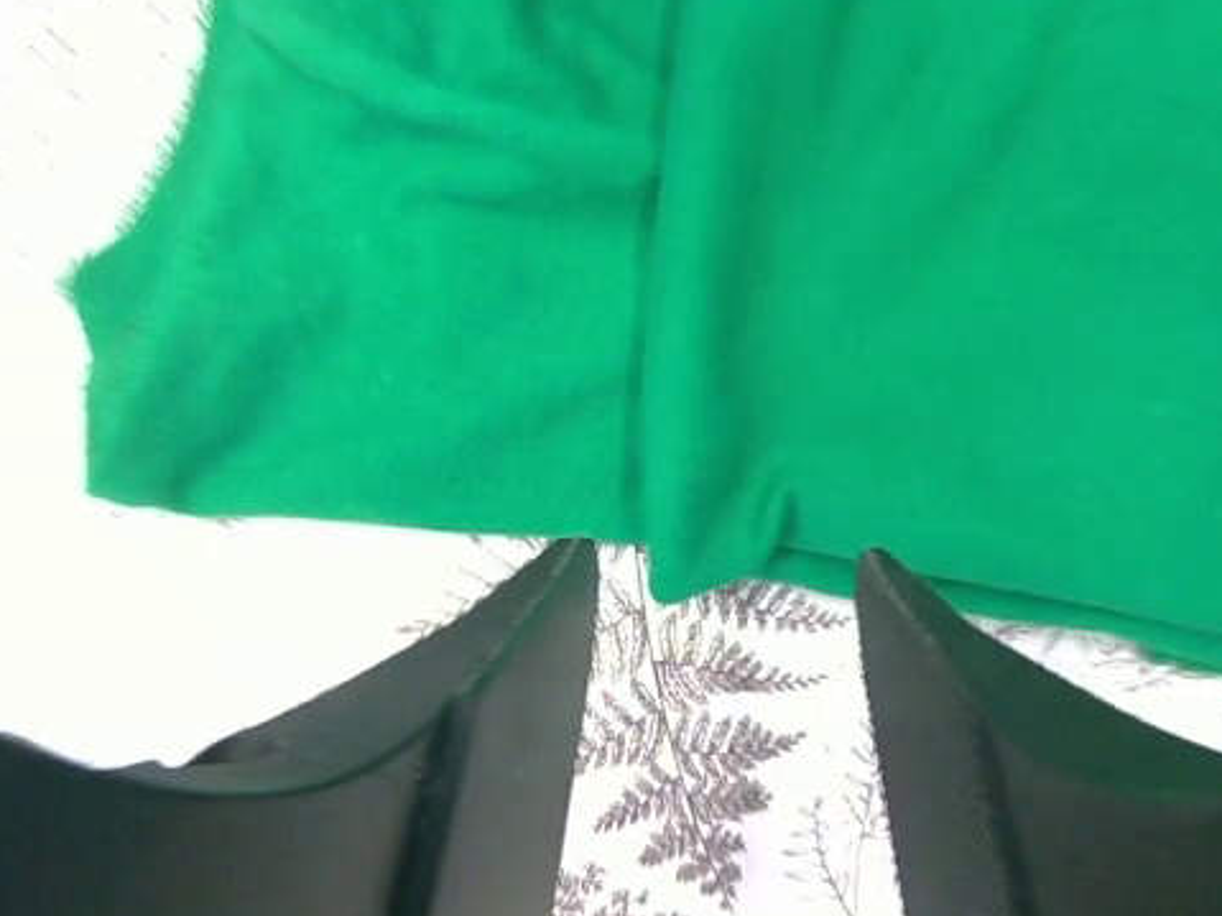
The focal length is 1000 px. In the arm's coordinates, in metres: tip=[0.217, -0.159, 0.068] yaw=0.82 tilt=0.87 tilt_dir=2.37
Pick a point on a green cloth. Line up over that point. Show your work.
Green cloth: pixel (774, 200)
Spot straight below the gripper: (715, 541)
Error right in the picture ≈ 0.011 m
Error up in the picture ≈ 0.062 m
Picture right, in the arm's axes = (cos(yaw), sin(yaw)) = (cos(0.82), sin(0.82)) = (0.682, 0.731)
Picture up, in the arm's axes = (-sin(yaw), cos(yaw)) = (-0.731, 0.682)
Move = error right * picture right + error up * picture up = 0.011 * (0.682, 0.731) + 0.062 * (-0.731, 0.682) = (-0.038, 0.050) m
New position = tip + move = (0.217, -0.159) + (-0.038, 0.050) = (0.179, -0.109) m
Length of the move = sqrt((-0.038)^2 + 0.050^2) = 0.063 m
Already lined up (within 0.02 m)? 0.063 >= 0.02, so no
